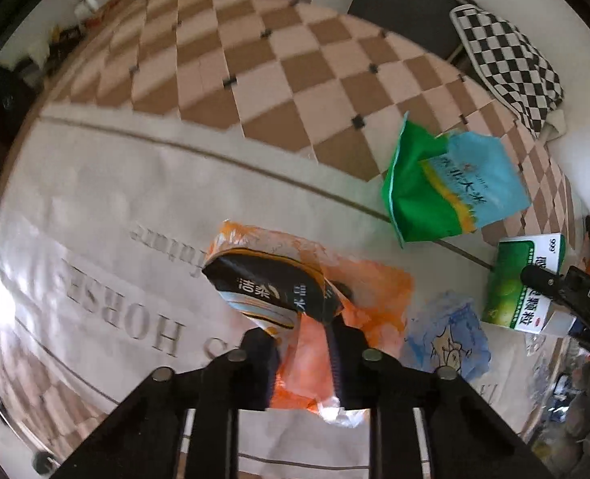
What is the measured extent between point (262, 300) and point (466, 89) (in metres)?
0.367

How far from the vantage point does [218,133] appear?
0.182 m

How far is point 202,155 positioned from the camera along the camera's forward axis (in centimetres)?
17.8

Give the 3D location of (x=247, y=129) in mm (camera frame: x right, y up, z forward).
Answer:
(-39, 90, 185)

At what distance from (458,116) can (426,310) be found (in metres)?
0.228

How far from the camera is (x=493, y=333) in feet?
0.626

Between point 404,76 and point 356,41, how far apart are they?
0.237 ft

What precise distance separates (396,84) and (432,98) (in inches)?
1.92

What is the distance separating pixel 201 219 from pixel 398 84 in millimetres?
241

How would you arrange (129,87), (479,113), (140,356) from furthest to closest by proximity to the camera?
(479,113) > (129,87) > (140,356)

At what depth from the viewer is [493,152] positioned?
0.182 m

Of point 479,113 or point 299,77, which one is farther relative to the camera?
point 479,113

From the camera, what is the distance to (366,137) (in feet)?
0.647

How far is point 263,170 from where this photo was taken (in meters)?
0.182

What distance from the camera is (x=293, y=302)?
10.1 cm

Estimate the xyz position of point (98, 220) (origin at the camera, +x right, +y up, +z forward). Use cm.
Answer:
(-16.8, 1.7, 16.1)

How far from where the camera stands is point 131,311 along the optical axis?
0.156 metres

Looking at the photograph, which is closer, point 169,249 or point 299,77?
point 169,249

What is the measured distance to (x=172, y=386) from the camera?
65 millimetres

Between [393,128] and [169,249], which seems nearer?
[169,249]

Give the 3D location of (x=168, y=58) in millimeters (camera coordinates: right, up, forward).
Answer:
(-139, 198, 187)

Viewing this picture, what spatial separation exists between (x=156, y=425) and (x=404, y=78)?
33.3 centimetres

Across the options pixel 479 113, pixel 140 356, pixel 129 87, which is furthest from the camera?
pixel 479 113
